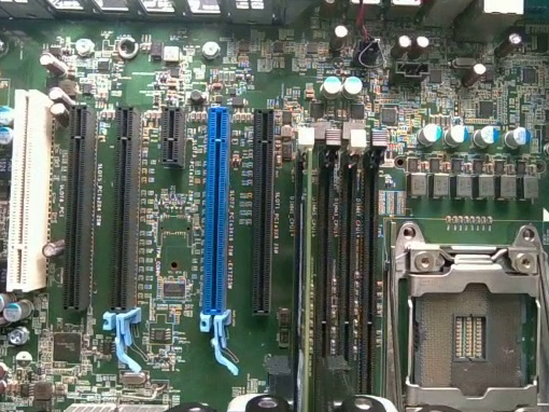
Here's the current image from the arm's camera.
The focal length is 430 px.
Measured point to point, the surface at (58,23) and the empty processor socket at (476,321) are 24.0 centimeters apart.
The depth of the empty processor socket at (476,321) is 19.2 centimeters.
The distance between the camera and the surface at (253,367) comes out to 19.4 centimeters.
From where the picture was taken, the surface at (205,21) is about 19.9 centimeters away.
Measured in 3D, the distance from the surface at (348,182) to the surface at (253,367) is 9.5 centimeters.
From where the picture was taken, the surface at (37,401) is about 19.2 centimeters away.
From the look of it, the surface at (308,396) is 18.8 centimeters from the camera.
